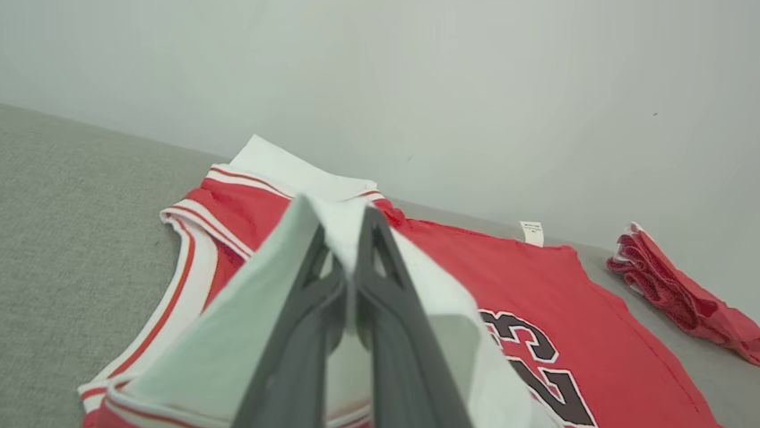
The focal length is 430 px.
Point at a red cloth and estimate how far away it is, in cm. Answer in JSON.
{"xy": [715, 322], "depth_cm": 39.9}
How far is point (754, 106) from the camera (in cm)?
69.4
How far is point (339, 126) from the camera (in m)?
0.588
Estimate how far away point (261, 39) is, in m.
0.517
